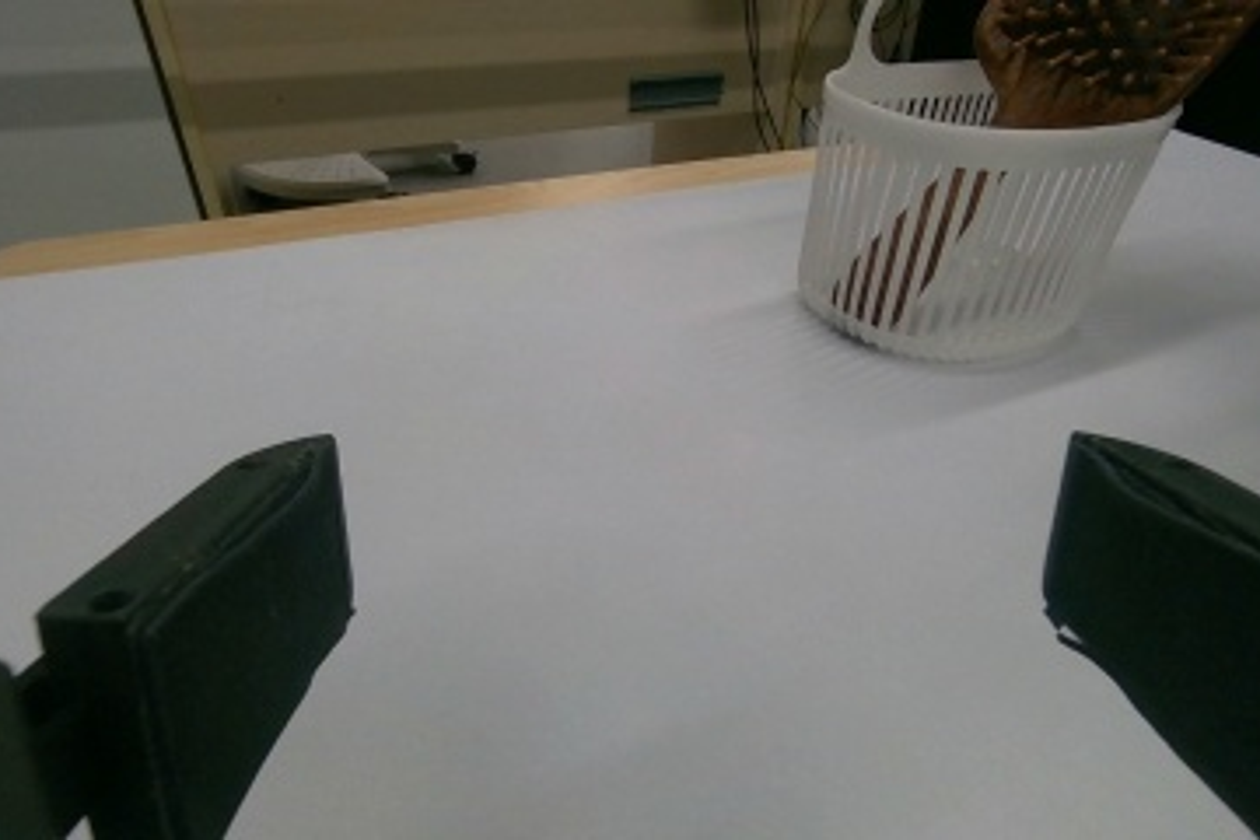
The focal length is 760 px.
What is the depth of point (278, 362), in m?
0.29
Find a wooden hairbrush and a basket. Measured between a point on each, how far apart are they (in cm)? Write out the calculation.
Wooden hairbrush: pixel (1093, 61), depth ≈ 26.9 cm
Basket: pixel (964, 211), depth ≈ 26.5 cm
Difference across the image ≈ 7.4 cm
Depth difference = 26.9 - 26.5 = 0.4 cm
Total distance = sqrt(difference across the image^2 + depth difference^2) = sqrt(7.4^2 + 0.4^2) = 7.4 cm
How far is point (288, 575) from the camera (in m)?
0.08
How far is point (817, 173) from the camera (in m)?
0.30
